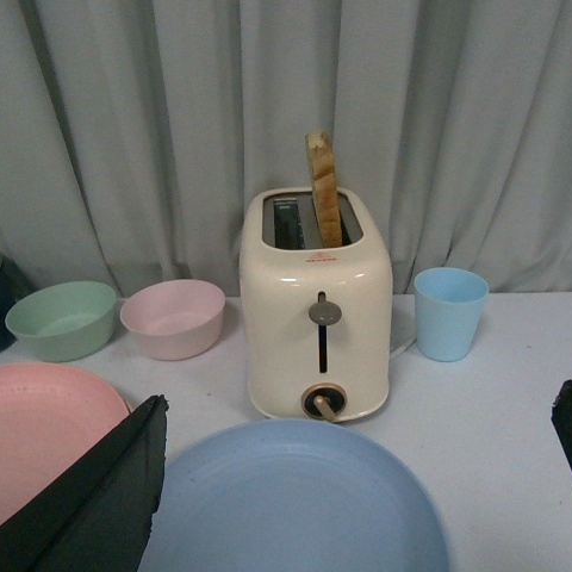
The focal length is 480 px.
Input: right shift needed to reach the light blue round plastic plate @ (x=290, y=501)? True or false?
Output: false
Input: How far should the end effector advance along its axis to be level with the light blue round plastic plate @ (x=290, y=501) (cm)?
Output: 16.4 cm
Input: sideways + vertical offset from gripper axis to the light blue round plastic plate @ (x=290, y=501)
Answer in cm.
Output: left by 1.9 cm, then down by 25.9 cm
